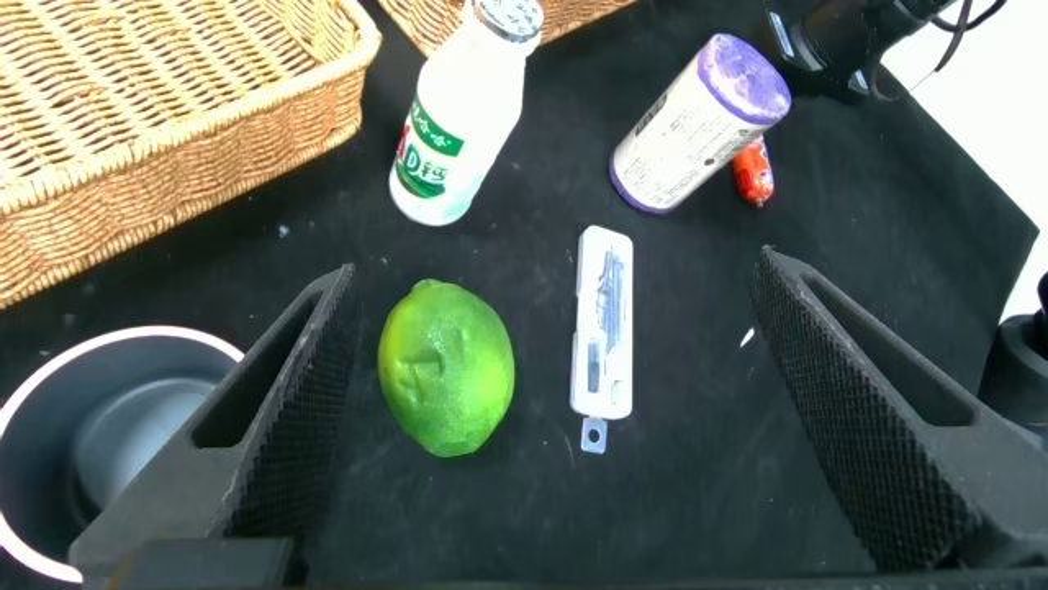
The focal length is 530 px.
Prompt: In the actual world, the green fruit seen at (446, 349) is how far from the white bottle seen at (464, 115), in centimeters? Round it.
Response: 11 cm

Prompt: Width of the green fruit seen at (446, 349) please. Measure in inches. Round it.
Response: 3 in

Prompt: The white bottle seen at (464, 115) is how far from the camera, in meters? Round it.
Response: 0.24 m

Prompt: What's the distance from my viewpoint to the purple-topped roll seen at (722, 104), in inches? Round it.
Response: 12 in

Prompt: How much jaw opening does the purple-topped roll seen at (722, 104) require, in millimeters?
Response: 60 mm

